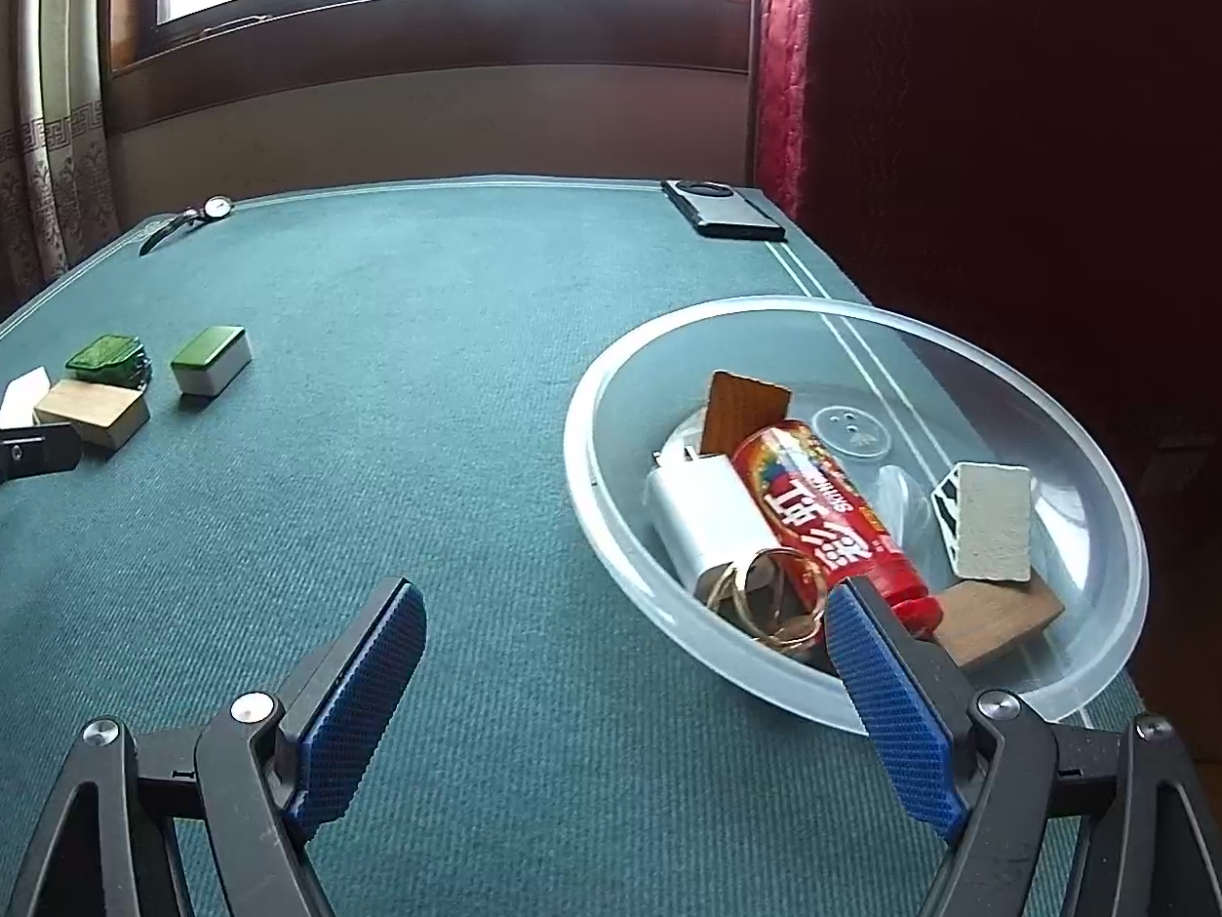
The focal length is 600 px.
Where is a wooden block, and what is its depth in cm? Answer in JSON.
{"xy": [741, 404], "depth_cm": 21.8}
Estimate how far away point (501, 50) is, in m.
0.660
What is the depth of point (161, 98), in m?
0.620
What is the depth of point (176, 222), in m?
0.474
